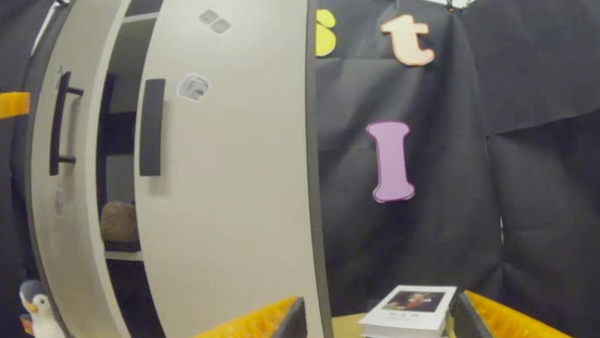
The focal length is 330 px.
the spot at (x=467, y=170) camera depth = 39.8 in
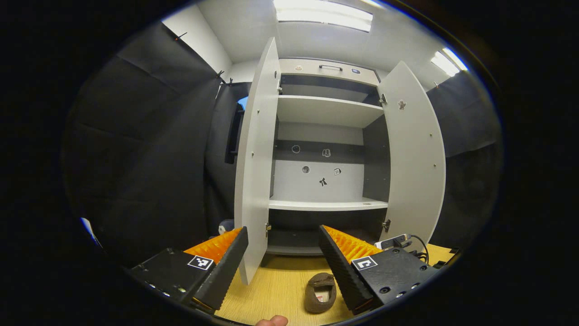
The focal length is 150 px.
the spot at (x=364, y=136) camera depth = 28.0 in
